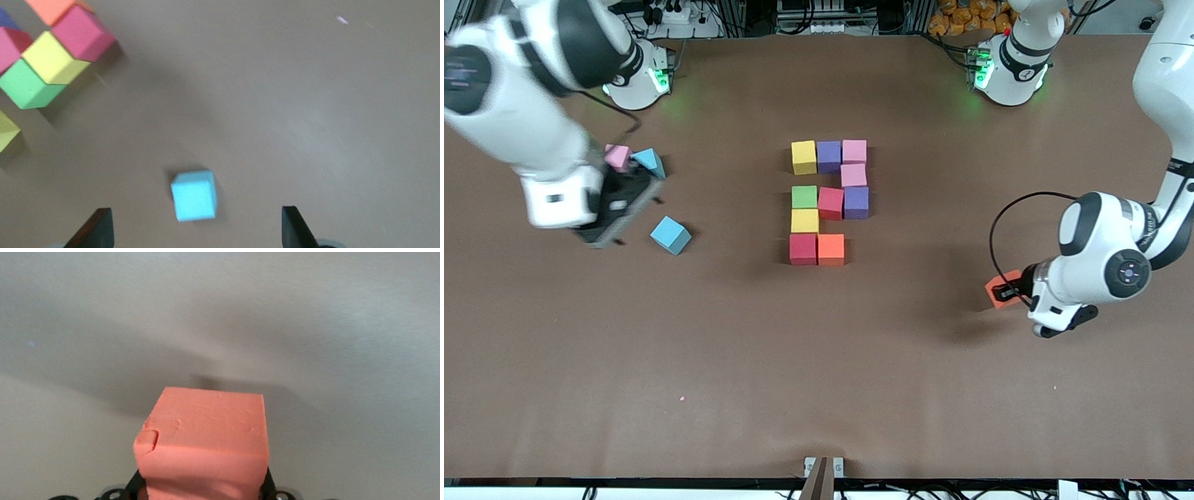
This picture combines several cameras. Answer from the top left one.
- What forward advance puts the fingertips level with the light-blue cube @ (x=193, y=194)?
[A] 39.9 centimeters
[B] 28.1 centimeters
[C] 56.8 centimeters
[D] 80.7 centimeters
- [B] 28.1 centimeters
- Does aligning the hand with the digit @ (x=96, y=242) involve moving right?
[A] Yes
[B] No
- [B] No
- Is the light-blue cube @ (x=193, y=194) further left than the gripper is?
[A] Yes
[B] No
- [A] Yes
